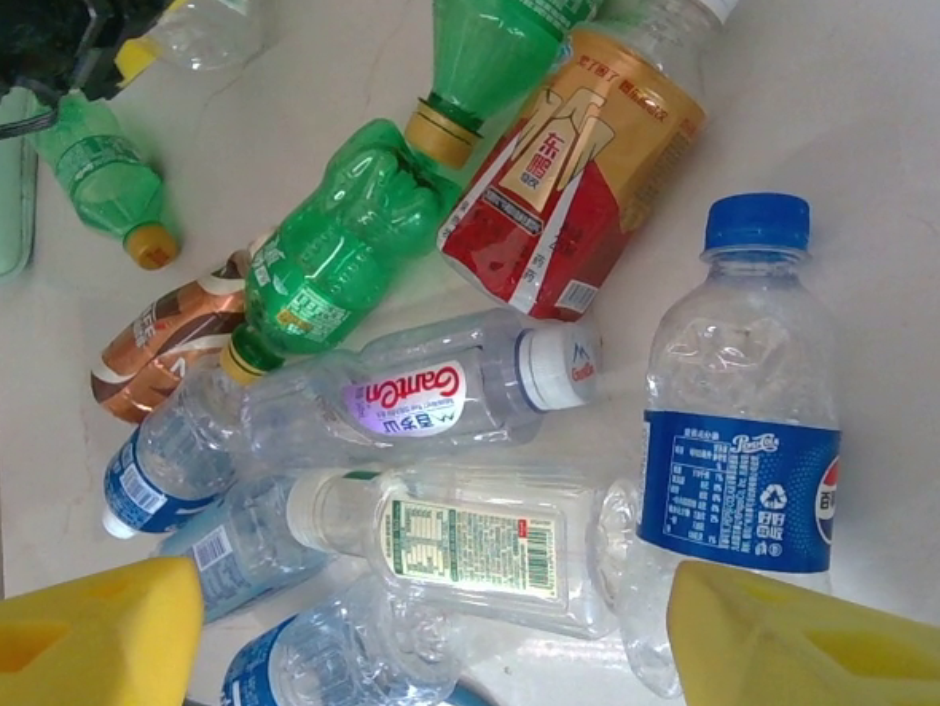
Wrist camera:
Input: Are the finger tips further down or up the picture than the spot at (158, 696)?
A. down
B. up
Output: B
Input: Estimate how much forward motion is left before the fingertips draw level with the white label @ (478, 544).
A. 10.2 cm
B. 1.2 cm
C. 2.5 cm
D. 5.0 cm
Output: A
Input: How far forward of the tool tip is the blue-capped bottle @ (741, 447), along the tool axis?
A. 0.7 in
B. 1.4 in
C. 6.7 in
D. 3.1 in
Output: D
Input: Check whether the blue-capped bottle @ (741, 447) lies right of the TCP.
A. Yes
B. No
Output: A
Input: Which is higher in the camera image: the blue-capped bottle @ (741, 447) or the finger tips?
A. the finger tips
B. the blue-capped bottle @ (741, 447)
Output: B
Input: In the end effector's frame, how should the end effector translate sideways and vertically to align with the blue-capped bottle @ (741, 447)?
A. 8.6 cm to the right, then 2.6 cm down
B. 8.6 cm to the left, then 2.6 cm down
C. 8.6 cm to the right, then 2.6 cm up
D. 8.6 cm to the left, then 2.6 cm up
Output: A
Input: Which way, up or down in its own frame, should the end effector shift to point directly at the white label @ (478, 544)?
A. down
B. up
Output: A
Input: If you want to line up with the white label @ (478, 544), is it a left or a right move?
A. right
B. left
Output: A
